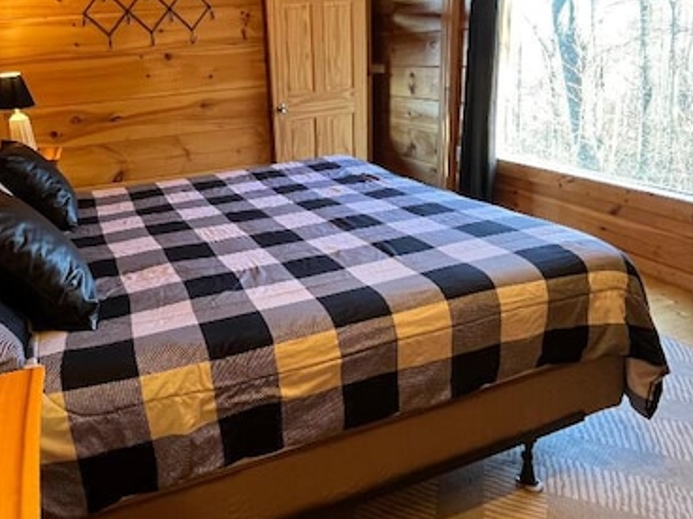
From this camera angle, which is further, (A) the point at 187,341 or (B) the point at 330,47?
(B) the point at 330,47

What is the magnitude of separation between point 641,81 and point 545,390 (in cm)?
235

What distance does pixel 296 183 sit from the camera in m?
2.63

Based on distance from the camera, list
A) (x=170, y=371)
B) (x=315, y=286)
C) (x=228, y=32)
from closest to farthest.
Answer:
(x=170, y=371) < (x=315, y=286) < (x=228, y=32)

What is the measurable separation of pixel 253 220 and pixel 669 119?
95.3 inches

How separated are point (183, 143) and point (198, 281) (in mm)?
2423

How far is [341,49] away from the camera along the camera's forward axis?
3.96 metres

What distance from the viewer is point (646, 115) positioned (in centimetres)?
334

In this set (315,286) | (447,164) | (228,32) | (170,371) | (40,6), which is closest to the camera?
(170,371)

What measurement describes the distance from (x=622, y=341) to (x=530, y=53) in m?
2.81

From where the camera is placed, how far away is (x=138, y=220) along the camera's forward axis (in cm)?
214

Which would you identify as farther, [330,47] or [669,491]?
[330,47]

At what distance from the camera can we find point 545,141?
401 cm

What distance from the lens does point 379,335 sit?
142 centimetres

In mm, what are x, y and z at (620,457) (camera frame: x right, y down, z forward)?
(862, 635, 2028)

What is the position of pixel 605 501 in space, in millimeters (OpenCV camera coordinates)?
(741, 707, 1850)

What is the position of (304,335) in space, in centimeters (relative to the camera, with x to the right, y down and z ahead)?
(-11, 18, 133)

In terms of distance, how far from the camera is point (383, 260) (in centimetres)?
169

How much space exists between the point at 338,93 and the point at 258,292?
2871 millimetres

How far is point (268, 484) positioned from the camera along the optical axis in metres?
1.36

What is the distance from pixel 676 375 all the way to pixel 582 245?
105 cm

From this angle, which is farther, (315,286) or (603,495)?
(603,495)

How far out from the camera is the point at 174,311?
1379 millimetres
